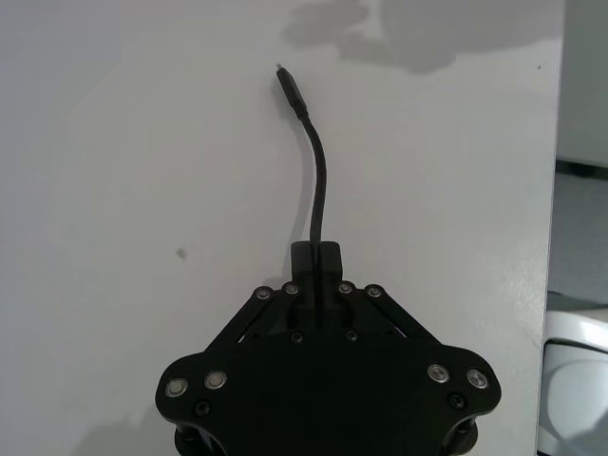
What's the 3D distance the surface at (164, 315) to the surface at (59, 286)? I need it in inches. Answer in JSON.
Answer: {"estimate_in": 3}
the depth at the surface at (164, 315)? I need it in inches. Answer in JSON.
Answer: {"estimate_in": 8}
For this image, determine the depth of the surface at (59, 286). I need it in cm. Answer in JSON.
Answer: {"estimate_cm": 21}
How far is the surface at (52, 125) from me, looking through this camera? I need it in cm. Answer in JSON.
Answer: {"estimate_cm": 25}
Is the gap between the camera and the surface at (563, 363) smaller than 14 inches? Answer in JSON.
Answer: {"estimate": false}
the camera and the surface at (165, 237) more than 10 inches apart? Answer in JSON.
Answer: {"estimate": false}
